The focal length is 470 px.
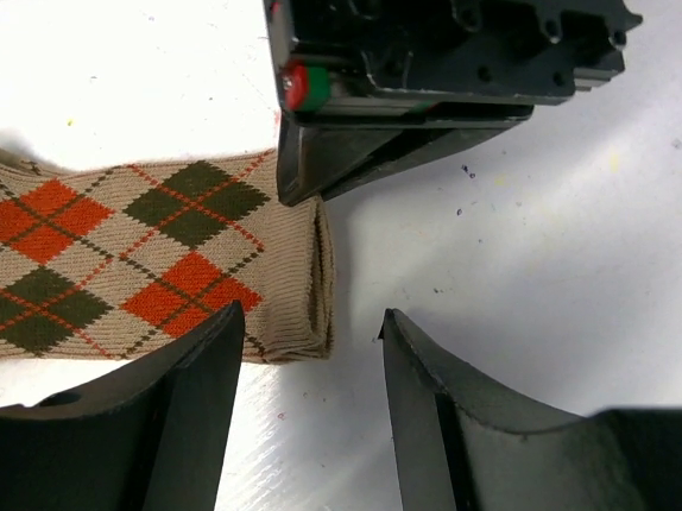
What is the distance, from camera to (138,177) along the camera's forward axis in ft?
0.607

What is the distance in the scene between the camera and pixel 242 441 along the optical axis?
173mm

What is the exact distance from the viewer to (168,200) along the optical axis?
18.2 centimetres

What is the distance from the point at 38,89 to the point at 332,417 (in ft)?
0.634

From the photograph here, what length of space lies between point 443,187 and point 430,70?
10.0cm

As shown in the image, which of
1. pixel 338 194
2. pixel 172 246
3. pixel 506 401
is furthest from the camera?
pixel 172 246

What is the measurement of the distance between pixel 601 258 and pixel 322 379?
0.111 metres

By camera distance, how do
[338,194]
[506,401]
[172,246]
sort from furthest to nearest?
[172,246], [338,194], [506,401]

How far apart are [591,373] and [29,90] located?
0.261 m

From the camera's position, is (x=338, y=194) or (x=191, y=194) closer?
(x=338, y=194)

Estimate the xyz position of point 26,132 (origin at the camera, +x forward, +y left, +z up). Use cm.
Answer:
(20.4, 14.1, 5.5)

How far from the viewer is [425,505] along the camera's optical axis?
82mm

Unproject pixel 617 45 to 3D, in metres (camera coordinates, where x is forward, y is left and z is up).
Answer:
(0.096, -0.056, 0.043)

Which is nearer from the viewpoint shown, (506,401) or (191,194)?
(506,401)

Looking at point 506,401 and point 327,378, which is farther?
point 327,378

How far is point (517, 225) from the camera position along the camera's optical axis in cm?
17.4

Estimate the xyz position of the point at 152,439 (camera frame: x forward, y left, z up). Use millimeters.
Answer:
(75, 31, -30)

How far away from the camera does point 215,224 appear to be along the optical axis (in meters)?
0.178

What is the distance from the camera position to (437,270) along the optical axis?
0.175 m

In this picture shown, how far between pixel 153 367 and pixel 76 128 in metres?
0.157

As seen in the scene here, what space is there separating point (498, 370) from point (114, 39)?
0.700 feet

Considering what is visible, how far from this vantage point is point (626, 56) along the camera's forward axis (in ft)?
0.586

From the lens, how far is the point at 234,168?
18.3 cm
